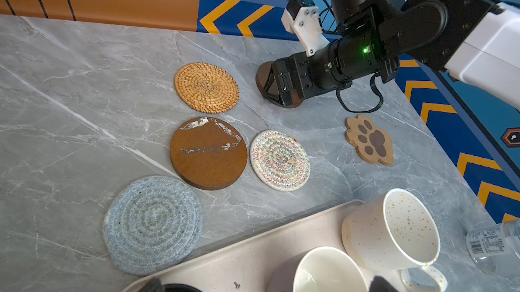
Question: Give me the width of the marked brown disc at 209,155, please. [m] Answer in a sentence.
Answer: The physical width of the marked brown disc at 209,155 comes out to 0.109m.

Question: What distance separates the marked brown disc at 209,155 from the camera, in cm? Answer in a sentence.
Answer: The distance from the camera to the marked brown disc at 209,155 is 31.9cm.

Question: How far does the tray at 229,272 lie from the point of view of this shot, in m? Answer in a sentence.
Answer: The tray at 229,272 has a depth from the camera of 0.268m.

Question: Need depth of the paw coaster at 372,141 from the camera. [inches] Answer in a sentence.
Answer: Relative to the camera, the paw coaster at 372,141 sits at a depth of 18.9in.

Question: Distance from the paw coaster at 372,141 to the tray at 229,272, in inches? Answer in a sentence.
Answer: A string stretched from the tray at 229,272 to the paw coaster at 372,141 would measure 15.0in.

